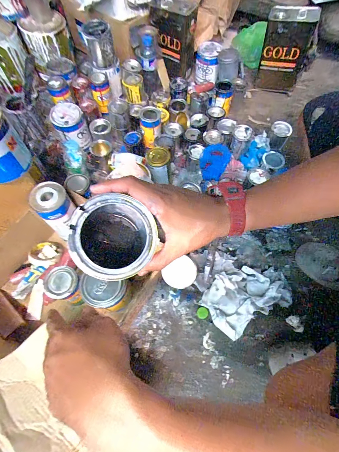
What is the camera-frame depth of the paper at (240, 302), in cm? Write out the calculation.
Edges: (213, 273), (292, 302)
Physical span parallel to the image plane ≈ 22.3 cm
Span in pixels = √((292 − 213)² + (302 − 273)²) = 84 px
Focal length ≈ 240 px
Depth = focal length × physical span / span in pixels = 240 × 22.3 / 84 = 63.7 cm
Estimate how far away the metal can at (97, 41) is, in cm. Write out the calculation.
Edges: (91, 20), (107, 68)
Physical span parallel to the image plane ≈ 17.8 cm
Span in pixels = √((107 − 91)² + (68 − 20)²) = 51 px
Depth = focal length × physical span / span in pixels = 240 × 17.8 / 51 = 83.8 cm
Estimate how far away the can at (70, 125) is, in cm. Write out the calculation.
Edges: (59, 102), (84, 149)
Physical span parallel to the image plane ≈ 18.2 cm
Span in pixels = √((84 − 59)² + (149 − 102)²) = 53 px
Depth = focal length × physical span / span in pixels = 240 × 18.2 / 53 = 82.4 cm
